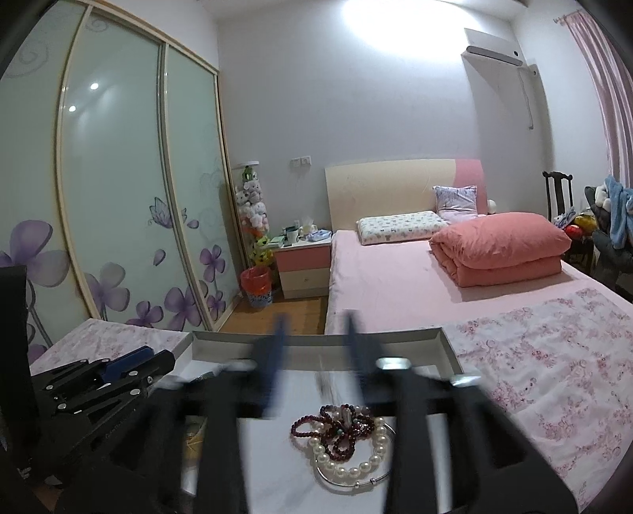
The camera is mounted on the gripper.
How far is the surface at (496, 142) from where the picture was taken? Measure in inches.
66.7
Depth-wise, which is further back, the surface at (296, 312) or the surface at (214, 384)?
surface at (296, 312)
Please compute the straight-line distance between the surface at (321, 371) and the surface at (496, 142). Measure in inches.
101.5
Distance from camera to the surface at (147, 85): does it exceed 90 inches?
no
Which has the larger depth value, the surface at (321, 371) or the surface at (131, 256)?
surface at (131, 256)
